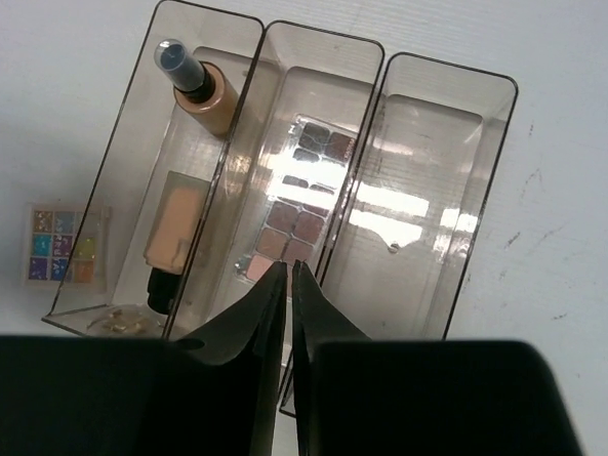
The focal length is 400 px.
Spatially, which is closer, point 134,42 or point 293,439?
point 293,439

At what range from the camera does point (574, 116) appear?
280 mm

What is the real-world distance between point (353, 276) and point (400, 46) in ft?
0.578

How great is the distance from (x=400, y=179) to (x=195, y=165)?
159 millimetres

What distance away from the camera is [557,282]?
27.4cm

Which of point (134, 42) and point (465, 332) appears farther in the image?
point (134, 42)

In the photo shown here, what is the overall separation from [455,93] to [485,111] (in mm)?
28

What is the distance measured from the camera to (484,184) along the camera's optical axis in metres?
0.238

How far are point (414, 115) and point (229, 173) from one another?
14.3 centimetres

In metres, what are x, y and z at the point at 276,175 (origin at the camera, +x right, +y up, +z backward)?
(-0.021, 0.040, -0.306)

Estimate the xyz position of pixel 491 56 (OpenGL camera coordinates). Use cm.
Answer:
(13.8, 12.6, -29.2)

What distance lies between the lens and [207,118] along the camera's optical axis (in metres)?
0.273

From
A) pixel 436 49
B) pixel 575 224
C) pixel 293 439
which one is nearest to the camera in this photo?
pixel 293 439

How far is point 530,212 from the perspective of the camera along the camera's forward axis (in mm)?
280

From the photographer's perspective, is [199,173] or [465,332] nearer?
[465,332]

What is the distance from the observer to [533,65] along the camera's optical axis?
0.942 feet

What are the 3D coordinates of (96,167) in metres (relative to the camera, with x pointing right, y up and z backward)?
(-0.170, 0.050, -0.329)

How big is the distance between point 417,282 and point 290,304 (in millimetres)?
205

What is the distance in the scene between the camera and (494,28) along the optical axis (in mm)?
293

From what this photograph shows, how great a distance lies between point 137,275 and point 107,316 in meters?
0.046

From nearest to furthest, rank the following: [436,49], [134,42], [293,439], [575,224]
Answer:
[293,439], [575,224], [436,49], [134,42]

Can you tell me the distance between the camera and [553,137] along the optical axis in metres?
0.282

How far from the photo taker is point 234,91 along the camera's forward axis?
28.2cm
